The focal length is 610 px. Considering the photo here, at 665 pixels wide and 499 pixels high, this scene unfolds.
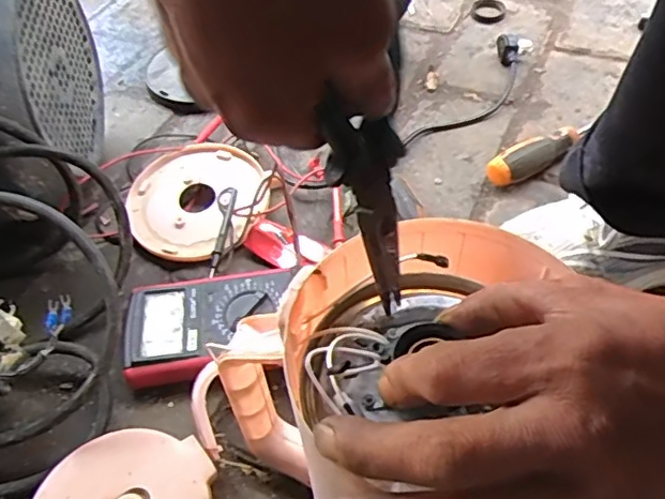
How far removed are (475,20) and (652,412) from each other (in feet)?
2.44

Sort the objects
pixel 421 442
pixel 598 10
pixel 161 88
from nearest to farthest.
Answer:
pixel 421 442, pixel 161 88, pixel 598 10

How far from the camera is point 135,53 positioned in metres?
0.86

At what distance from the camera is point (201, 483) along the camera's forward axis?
0.43 m

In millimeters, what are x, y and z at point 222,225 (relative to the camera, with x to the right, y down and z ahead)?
(-107, -23, 593)

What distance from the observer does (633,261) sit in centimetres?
47.7

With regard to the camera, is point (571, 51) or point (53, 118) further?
point (571, 51)

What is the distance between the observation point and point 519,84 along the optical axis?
742 mm

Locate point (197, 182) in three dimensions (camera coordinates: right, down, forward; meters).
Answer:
(-0.140, -0.070, 0.637)

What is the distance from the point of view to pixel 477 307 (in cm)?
26.9

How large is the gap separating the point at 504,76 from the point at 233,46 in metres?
0.64

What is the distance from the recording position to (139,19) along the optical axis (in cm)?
90.8

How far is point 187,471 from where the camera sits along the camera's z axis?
0.43 meters

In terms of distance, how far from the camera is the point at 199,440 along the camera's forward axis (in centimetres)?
43.9

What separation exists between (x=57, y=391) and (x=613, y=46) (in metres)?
0.75

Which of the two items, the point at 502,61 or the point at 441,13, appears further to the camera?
the point at 441,13

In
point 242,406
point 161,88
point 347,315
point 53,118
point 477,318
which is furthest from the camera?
point 161,88

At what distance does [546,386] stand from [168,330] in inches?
14.23

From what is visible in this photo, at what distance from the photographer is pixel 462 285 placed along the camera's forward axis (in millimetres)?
322

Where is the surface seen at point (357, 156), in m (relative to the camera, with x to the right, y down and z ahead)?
(0.010, -0.038, 0.251)

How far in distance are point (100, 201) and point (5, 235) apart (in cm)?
9.4

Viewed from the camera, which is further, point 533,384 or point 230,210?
point 230,210

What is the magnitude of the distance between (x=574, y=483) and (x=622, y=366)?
0.04m
